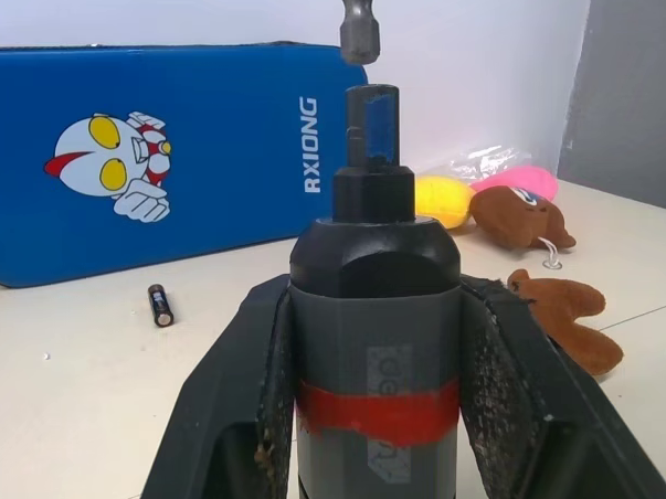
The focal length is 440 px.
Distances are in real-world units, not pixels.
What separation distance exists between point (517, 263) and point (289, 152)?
9.79 inches

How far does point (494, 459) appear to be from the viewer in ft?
0.235

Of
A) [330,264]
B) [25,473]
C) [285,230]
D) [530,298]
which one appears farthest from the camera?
[285,230]

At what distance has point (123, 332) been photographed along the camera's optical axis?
0.317 meters

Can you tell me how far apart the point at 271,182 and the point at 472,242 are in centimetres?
22.3

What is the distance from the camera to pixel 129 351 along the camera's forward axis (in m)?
0.296

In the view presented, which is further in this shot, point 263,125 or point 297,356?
point 263,125

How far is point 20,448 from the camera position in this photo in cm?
22.3

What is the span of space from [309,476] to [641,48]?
831mm

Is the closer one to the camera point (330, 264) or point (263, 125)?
point (330, 264)

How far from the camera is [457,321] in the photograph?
0.280 feet

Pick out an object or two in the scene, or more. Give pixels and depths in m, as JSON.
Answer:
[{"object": "small battery", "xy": [159, 306], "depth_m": 0.332}, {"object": "blue case", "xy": [146, 157], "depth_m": 0.384}, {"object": "electric screwdriver", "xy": [373, 343], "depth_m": 0.078}]

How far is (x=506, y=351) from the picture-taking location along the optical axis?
6.7cm

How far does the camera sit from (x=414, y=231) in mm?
82

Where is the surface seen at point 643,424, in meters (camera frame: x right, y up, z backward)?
(0.168, -0.095, -0.234)

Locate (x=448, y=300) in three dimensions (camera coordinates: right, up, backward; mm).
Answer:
(22, -10, -82)

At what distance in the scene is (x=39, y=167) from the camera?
13.83 inches

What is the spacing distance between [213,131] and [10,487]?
301 mm
